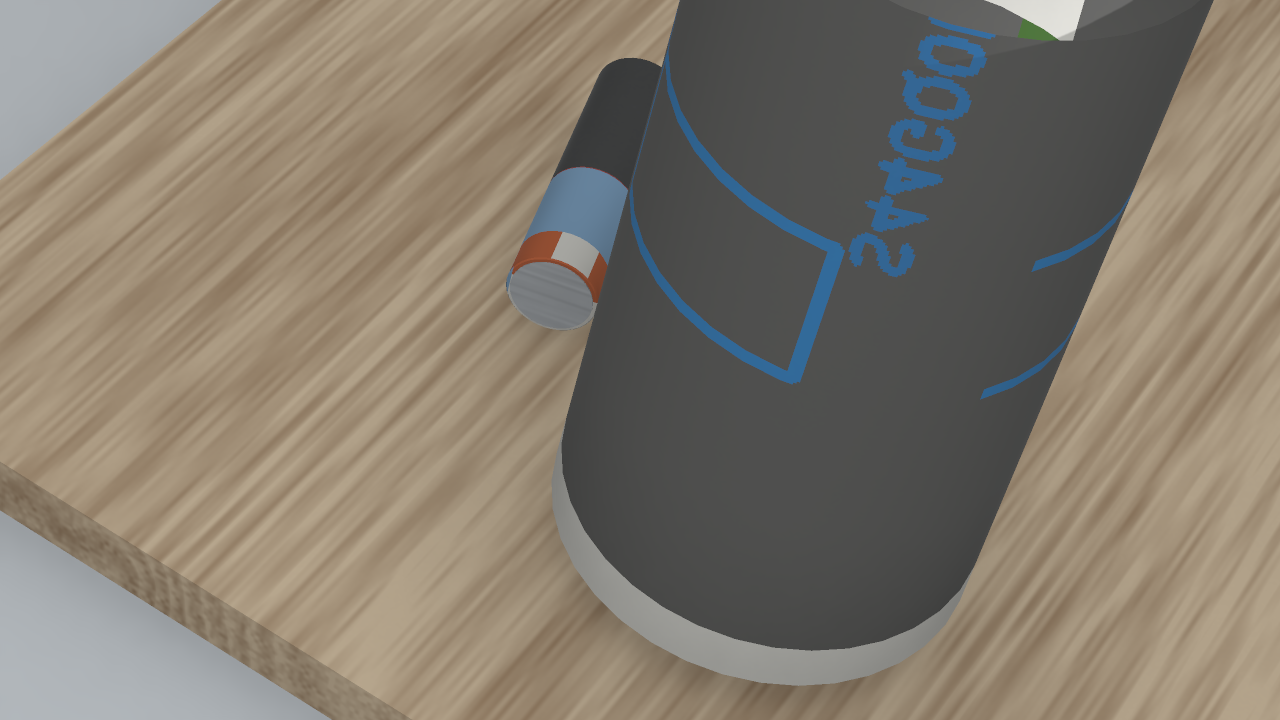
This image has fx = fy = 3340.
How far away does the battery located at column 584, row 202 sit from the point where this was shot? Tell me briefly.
50.1cm.
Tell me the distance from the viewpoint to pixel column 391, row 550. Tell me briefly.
Close to 46.7cm.
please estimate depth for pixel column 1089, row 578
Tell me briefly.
Its depth is about 48.9cm.
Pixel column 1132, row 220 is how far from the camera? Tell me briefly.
Estimated at 54.5cm.
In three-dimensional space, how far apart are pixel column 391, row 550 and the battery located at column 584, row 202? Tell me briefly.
It's about 6.7cm.
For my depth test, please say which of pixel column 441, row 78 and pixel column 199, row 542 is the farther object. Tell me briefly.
The more distant is pixel column 441, row 78.
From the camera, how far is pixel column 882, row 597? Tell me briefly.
Close to 44.6cm.
